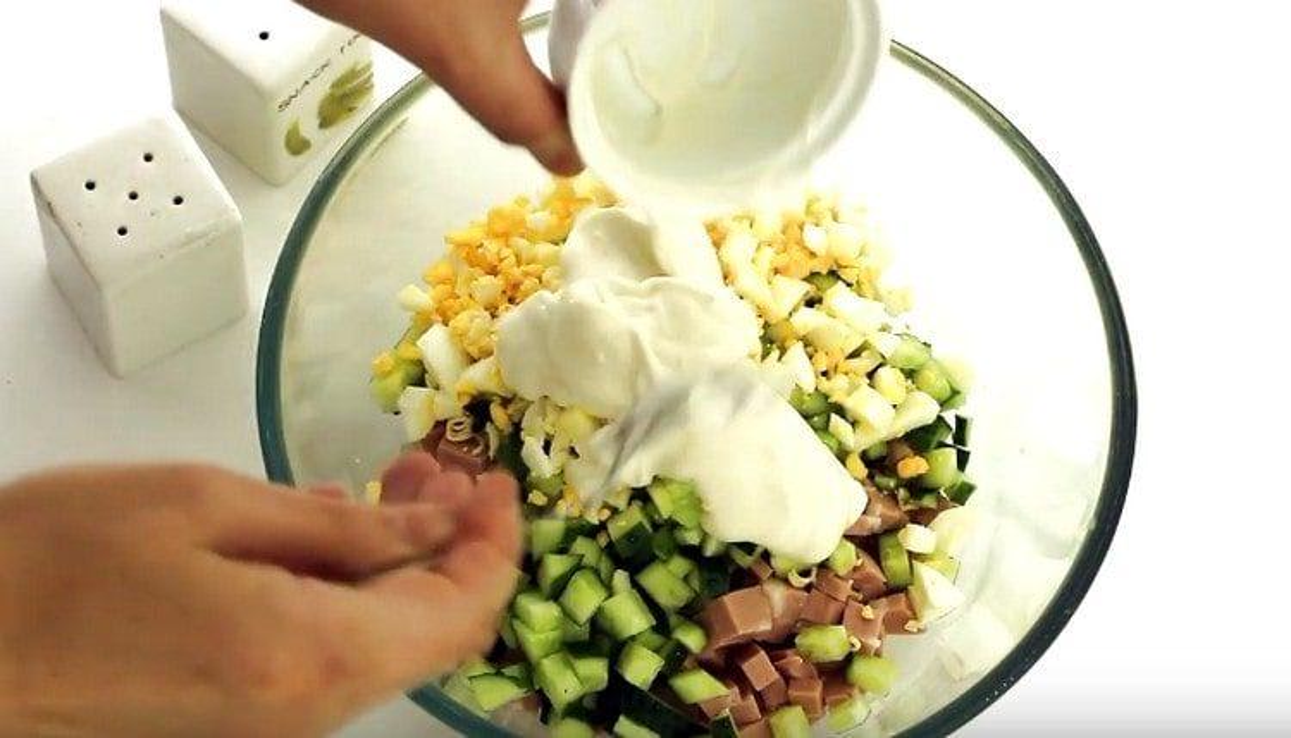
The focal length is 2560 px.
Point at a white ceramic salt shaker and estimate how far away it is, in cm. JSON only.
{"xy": [142, 241], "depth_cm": 66.9}
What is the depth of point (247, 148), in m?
0.728
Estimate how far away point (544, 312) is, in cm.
63.9
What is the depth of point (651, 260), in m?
0.660
